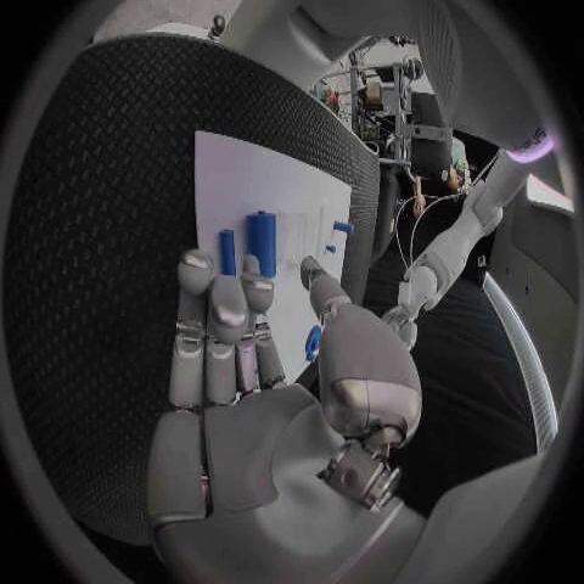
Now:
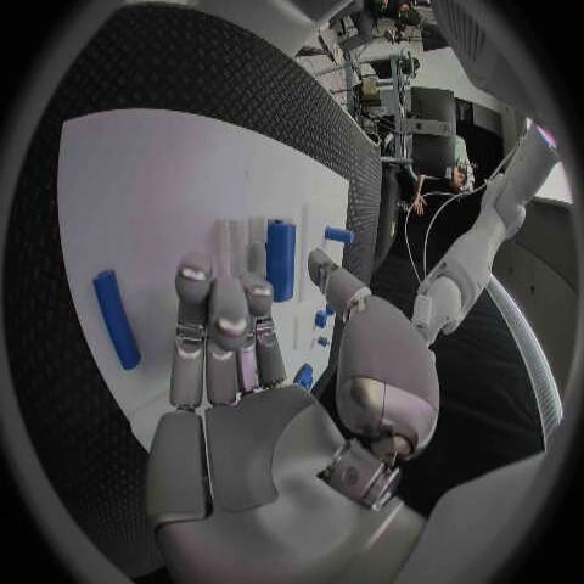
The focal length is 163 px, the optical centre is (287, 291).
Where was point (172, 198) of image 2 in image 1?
[255, 198]
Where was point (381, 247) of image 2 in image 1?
[380, 242]
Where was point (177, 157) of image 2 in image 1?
[258, 174]
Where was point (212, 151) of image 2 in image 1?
[275, 172]
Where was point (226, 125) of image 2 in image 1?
[281, 156]
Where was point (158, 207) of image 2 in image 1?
[248, 201]
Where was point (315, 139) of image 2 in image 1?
[328, 159]
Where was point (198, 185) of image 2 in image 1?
[268, 192]
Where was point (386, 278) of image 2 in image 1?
[385, 272]
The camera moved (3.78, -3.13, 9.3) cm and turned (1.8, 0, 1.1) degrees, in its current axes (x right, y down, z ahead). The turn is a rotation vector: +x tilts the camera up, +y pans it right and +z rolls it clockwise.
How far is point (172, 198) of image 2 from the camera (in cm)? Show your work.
Match in image 1: (255, 198)
Lens distortion: too large to triangulate
Depth by eye ≈ 8.6 cm
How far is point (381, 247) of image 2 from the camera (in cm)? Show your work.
Match in image 1: (380, 242)
Lens distortion: too large to triangulate
Depth by eye ≈ 122.1 cm
